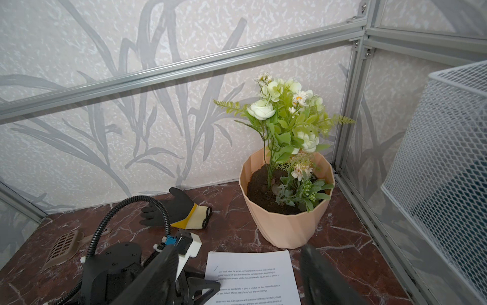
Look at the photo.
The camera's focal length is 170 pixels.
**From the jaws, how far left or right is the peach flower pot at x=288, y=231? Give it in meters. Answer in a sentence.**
The horizontal offset in the image from the tool tip to the peach flower pot at x=288, y=231 is 0.099 meters to the right.

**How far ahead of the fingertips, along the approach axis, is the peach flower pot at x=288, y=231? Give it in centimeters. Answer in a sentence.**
Along where the gripper points, the separation between its tips and the peach flower pot at x=288, y=231 is 18.3 centimeters.

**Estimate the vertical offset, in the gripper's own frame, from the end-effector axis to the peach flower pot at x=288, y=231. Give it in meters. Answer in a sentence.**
For the arm to point straight at the peach flower pot at x=288, y=231, its up/down shift in the tool frame is 0.198 meters down.

